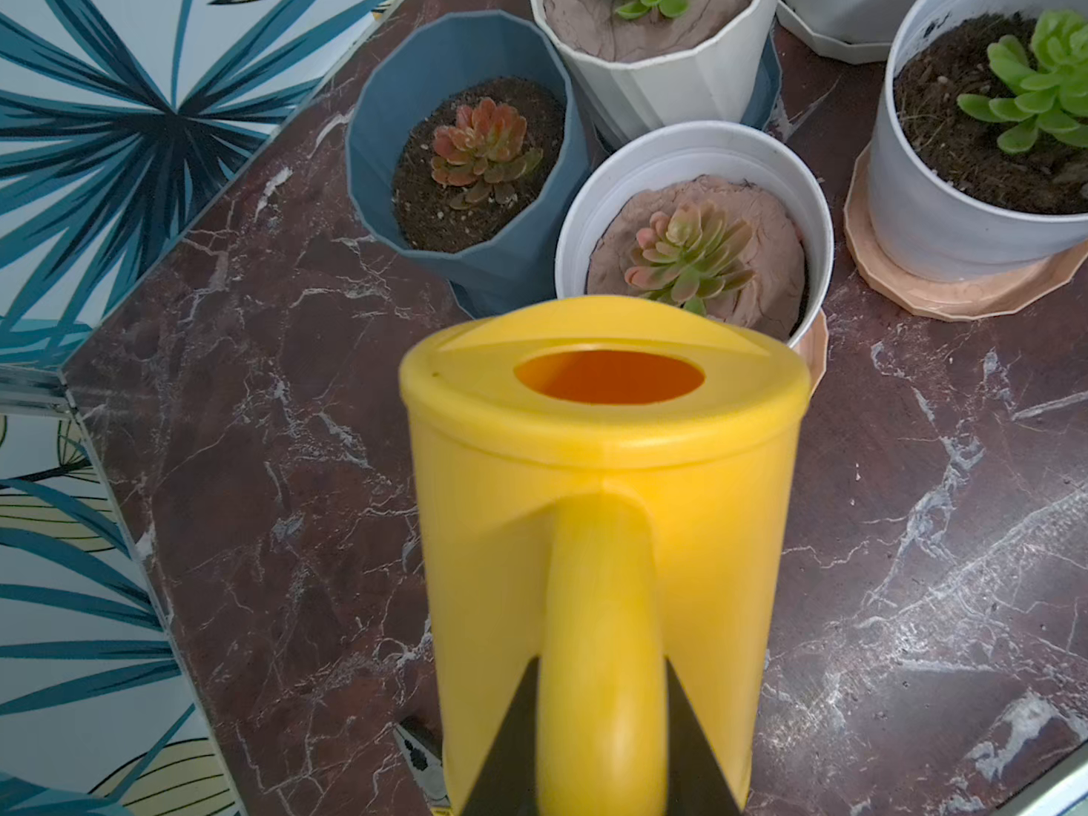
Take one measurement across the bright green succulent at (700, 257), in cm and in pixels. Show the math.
Actual span: about 6.2 cm
Edges: (637, 238), (754, 273)
Span in pixels = sqrt((754 - 637)^2 + (273 - 238)^2) = 122 px
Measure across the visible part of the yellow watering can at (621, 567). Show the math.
Actual span: about 7.5 cm
Edges: (426, 567), (776, 567)
Span in pixels = 776 - 426 = 350 px
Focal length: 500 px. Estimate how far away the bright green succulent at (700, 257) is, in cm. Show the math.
Distance = focal length * actual span / span in pixels = 500 * 6.2 / 122 = 25.4 cm
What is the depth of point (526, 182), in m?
0.30
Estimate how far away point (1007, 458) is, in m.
0.30
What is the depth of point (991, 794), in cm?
27.9
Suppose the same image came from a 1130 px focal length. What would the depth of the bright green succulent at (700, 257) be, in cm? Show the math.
Distance = focal length * actual span / span in pixels = 1130 * 6.2 / 122 = 57.4 cm
